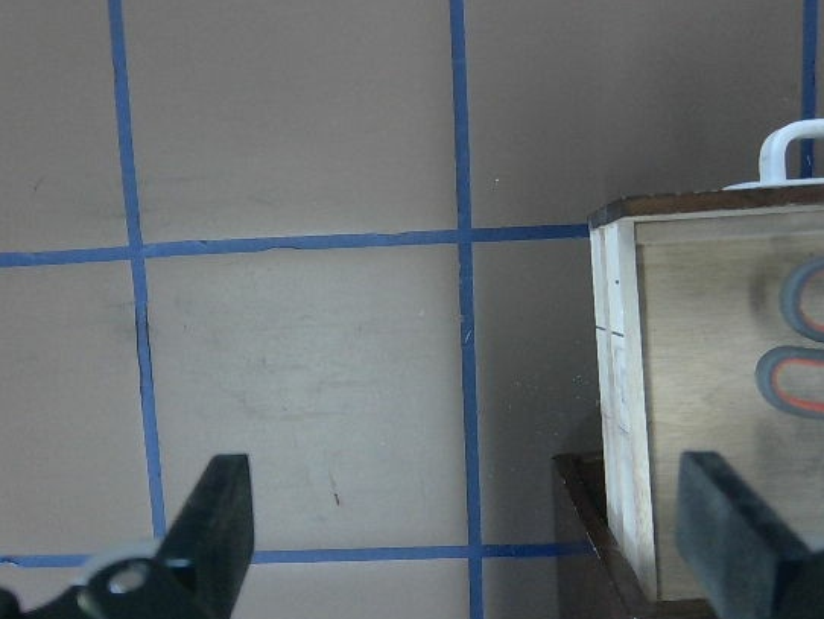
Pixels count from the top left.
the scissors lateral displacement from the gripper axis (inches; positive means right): 7
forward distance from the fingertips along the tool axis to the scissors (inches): 9
